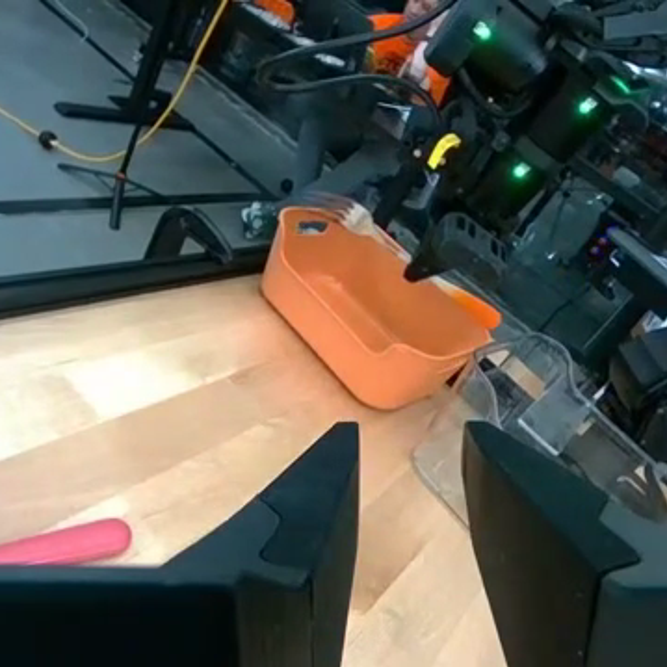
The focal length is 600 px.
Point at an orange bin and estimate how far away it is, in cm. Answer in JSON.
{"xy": [387, 327], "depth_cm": 63.2}
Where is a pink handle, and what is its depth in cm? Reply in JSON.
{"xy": [90, 541], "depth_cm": 29.9}
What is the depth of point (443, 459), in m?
0.469
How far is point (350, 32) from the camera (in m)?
2.105
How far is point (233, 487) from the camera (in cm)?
37.8
